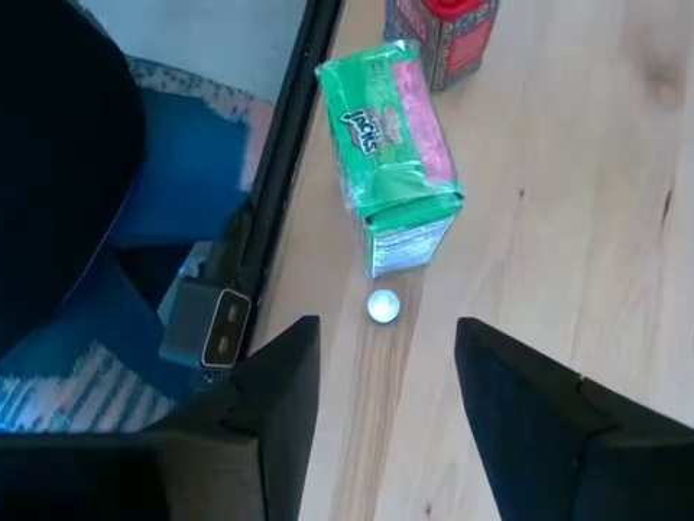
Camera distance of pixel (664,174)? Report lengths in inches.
Its depth is about 11.6 inches.

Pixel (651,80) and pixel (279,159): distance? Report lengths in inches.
roughly 10.0 inches

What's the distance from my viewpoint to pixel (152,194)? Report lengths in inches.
I'd estimate 13.7 inches.

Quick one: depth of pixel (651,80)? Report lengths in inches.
Somewhere near 12.1 inches.

